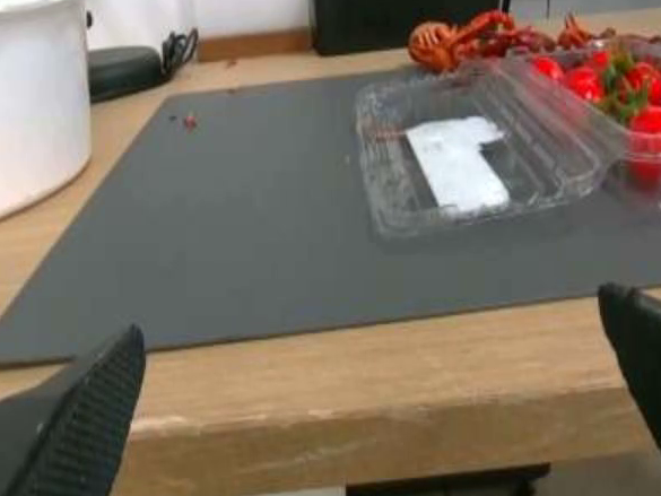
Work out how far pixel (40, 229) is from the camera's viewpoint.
About 0.311 meters
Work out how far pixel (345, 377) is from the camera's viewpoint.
About 0.183 meters
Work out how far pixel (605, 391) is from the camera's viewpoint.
About 0.169 meters
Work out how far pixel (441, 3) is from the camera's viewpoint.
About 0.683 meters
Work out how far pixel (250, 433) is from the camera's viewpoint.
About 0.170 meters
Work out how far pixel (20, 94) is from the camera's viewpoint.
About 0.314 meters
